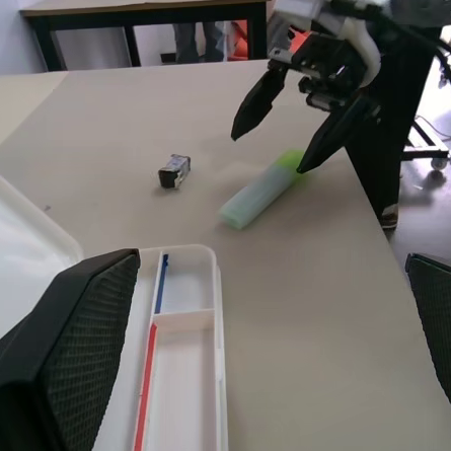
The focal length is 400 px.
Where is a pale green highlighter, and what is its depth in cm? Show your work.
Pixel: (280, 176)
Edges: (256, 178), (274, 199)
Size in the image = √((274 − 256)² + (199 − 178)²) = 28 px
Real size ≈ 2.5 cm
Depth = focal length × real size ÷ size in the image = 400 × 2.5 ÷ 28 = 35.7 cm
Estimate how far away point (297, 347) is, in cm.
23.2
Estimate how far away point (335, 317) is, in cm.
24.6
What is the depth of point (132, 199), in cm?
36.7
